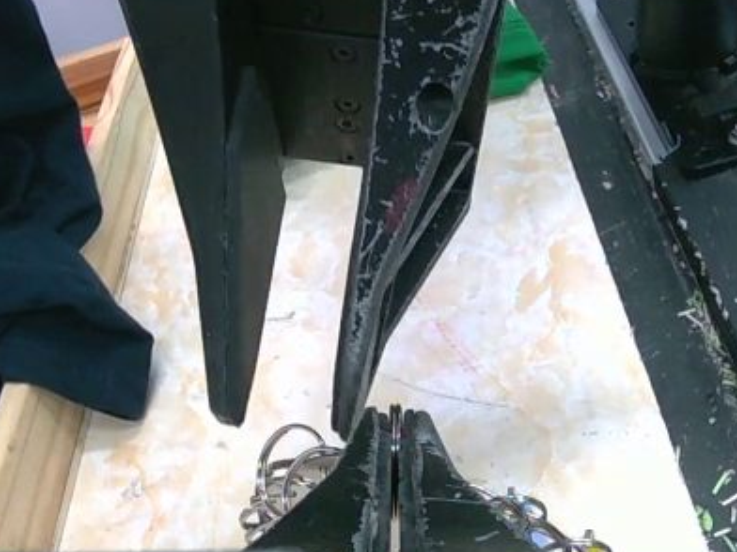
| the spot at pixel <147, 322> observed depth (mm) | 464 |
| the spot at pixel <623, 320> observed depth (mm) | 355 |
| the spot at pixel <299, 154> observed depth (mm) | 203 |
| the spot at pixel <100, 158> observed depth (mm) | 513 |
| the spot at pixel <266, 168> observed depth (mm) | 178 |
| the spot at pixel <393, 19> observed depth (mm) | 133 |
| the spot at pixel <2, 175> depth estimate (mm) | 464 |
| d(the spot at pixel <393, 19>, the spot at pixel <2, 175>) (mm) | 403 |
